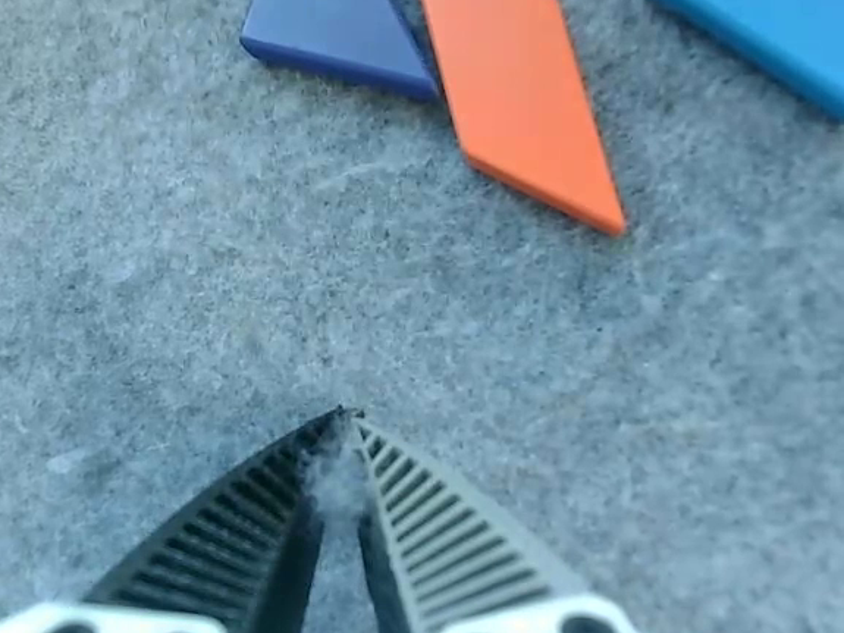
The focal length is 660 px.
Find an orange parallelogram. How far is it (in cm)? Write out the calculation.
Pixel: (515, 93)
Opposite edges: (454, 122), (584, 83)
Span in the image = √((584 - 454)² + (122 - 83)²) = 136 px
True span ≈ 2.5 cm
Distance from the camera = focal length · true span / span in the image = 660 · 2.5 / 136 = 12.1 cm
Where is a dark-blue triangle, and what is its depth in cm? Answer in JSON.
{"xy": [336, 24], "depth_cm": 13.8}
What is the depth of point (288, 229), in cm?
14.9
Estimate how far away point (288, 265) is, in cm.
14.8
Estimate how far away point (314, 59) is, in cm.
14.0
